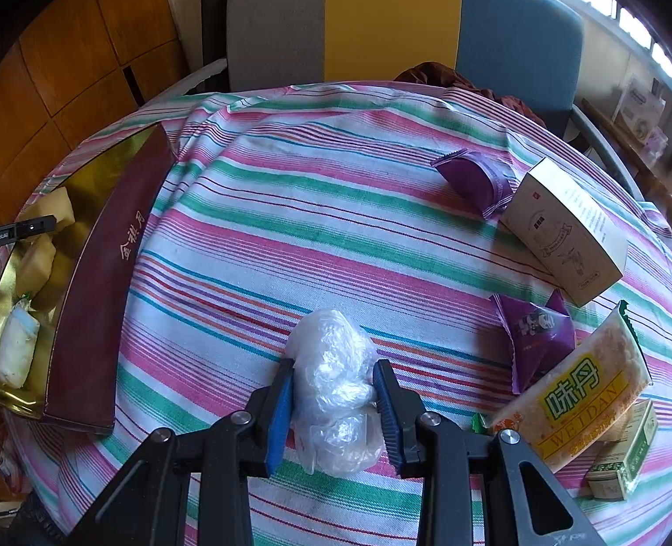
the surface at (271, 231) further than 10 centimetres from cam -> Yep
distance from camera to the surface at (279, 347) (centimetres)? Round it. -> 13 centimetres
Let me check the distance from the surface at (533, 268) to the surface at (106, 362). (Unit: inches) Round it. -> 11 inches
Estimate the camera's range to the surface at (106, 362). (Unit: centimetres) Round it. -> 11 centimetres
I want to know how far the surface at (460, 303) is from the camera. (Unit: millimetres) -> 145 millimetres
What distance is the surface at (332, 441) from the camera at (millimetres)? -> 91 millimetres
